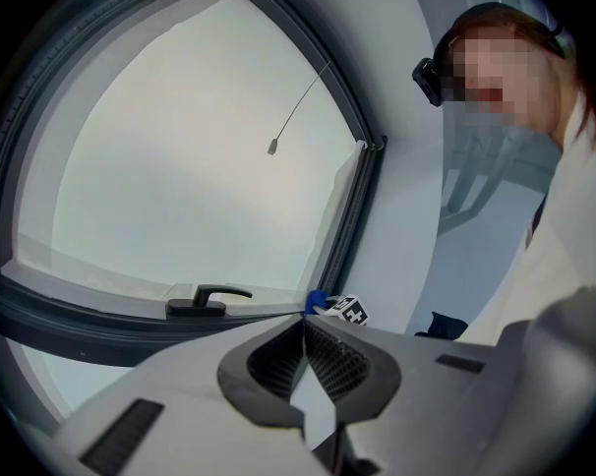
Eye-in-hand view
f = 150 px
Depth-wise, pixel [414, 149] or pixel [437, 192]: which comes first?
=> pixel [437, 192]
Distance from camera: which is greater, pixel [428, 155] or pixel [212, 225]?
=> pixel [428, 155]
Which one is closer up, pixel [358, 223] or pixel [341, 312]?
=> pixel [341, 312]
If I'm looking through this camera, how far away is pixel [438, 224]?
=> 37.5 cm
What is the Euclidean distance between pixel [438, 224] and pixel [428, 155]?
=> 30.5 cm
